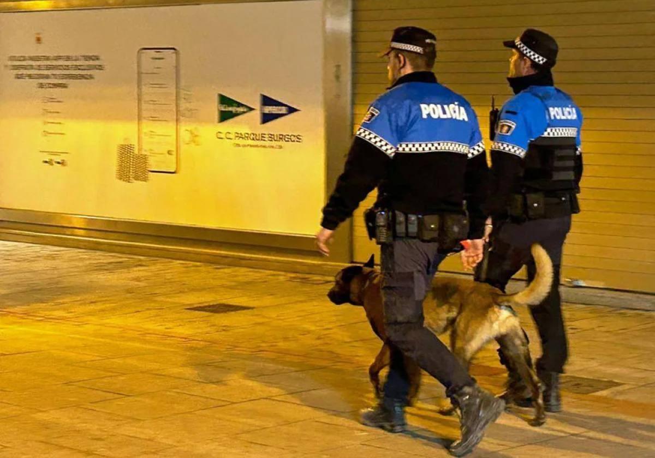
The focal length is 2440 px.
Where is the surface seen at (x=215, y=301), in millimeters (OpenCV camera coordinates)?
(-992, 648, 21656)

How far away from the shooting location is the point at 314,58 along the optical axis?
2453 centimetres

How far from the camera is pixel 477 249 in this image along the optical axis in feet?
41.6

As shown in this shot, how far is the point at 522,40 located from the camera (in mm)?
13727

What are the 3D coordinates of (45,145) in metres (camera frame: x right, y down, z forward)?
(-3.43, -1.01, 29.62)

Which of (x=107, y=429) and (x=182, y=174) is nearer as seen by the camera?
(x=107, y=429)

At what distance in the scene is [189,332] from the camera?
18672mm

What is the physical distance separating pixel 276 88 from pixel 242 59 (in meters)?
0.67

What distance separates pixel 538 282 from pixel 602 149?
860cm

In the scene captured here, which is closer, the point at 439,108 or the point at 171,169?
the point at 439,108

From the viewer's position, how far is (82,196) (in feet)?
95.1

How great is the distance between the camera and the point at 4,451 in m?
11.9

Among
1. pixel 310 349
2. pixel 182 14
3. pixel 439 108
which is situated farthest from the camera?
pixel 182 14

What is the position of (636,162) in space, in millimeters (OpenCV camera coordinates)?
(2630, -569, 20719)

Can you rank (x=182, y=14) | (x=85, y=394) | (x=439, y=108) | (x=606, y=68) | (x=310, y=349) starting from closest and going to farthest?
(x=439, y=108) → (x=85, y=394) → (x=310, y=349) → (x=606, y=68) → (x=182, y=14)

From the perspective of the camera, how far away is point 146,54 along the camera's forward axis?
27203 mm

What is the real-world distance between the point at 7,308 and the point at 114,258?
6.52 meters

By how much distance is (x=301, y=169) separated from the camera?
25.0m

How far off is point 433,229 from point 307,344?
5926 mm

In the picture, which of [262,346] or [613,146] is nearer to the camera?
[262,346]

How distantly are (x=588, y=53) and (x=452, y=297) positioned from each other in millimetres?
8415

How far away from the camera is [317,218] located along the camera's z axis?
2492 centimetres

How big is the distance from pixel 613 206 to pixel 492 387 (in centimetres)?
622
